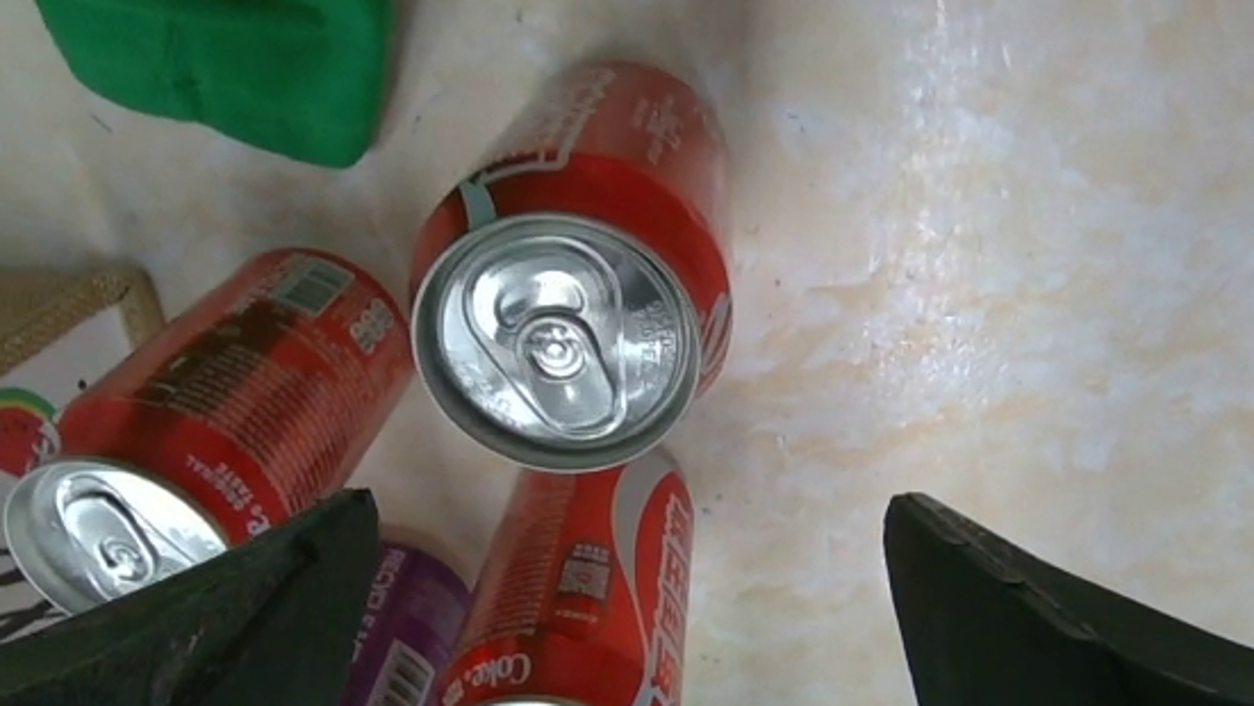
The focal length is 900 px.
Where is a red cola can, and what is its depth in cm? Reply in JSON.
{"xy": [246, 413], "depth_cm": 21.0}
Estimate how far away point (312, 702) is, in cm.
11.8
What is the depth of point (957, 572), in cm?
11.3
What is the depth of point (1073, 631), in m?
0.09
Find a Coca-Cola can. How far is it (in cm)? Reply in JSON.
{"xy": [565, 675], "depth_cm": 21.7}
